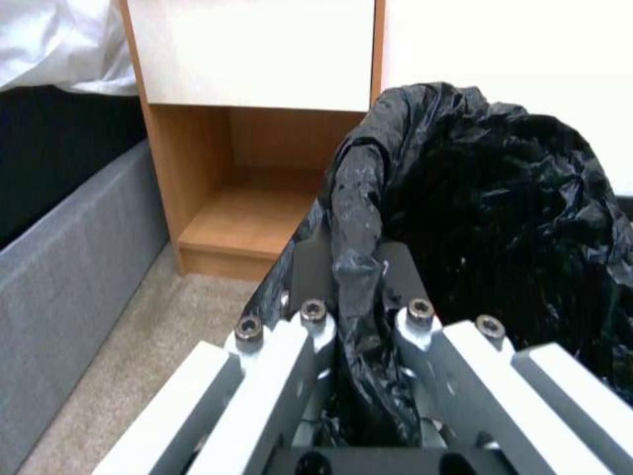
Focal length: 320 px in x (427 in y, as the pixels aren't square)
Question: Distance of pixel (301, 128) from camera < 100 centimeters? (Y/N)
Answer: Y

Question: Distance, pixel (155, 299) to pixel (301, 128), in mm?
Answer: About 443 millimeters apart.

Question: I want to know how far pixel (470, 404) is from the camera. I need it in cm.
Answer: Looks like 7.5 centimeters.

